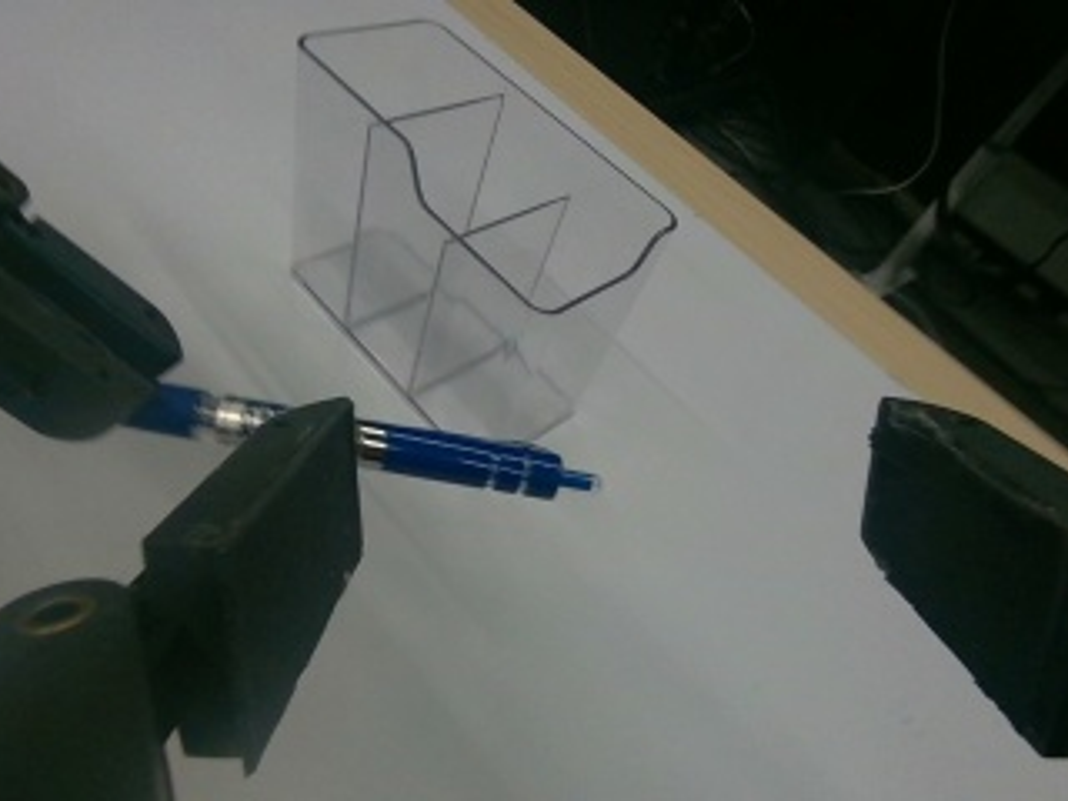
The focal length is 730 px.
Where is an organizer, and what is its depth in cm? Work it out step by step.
Location: (482, 235)
Opposite edges: (297, 110), (603, 358)
Span in pixels = sqrt((603 - 297)**2 + (358 - 110)**2) = 394 px
Actual span ~ 13.7 cm
Distance from the camera = focal length * actual span / span in pixels = 730 * 13.7 / 394 = 25.4 cm
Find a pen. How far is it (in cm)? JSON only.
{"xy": [515, 468], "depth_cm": 17.2}
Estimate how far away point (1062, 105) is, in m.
1.260
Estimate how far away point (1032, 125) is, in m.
1.303
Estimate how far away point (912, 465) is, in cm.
8.6
